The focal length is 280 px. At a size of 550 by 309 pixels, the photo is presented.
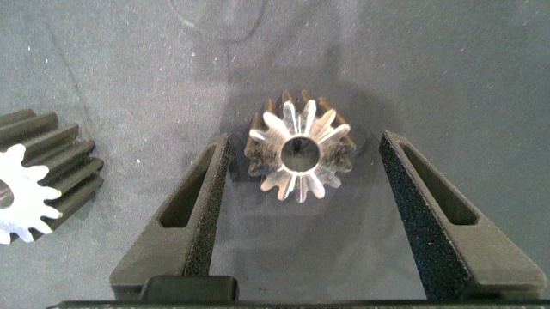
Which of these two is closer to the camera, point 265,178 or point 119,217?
point 265,178

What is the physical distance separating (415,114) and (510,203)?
7.6cm

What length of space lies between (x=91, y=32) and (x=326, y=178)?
11.2cm

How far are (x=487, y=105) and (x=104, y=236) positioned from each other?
0.663 ft

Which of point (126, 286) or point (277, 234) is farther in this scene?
point (277, 234)

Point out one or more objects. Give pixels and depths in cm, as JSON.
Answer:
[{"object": "smaller gear", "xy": [301, 154], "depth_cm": 11.6}, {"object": "larger gear", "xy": [34, 184], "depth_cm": 10.4}]

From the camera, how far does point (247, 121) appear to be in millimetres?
126

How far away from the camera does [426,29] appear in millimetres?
113

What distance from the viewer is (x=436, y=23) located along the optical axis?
0.367 ft

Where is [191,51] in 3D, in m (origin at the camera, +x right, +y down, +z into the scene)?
(-0.036, -0.043, 0.115)

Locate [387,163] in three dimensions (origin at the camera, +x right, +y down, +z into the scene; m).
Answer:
(0.044, 0.004, 0.114)

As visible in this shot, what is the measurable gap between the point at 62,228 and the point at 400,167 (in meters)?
0.171

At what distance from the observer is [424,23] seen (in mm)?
112

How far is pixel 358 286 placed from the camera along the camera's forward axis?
166 millimetres

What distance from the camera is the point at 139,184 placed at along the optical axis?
0.139 metres

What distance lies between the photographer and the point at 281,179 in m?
0.109

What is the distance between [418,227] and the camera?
89 millimetres

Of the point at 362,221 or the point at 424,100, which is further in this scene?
the point at 362,221
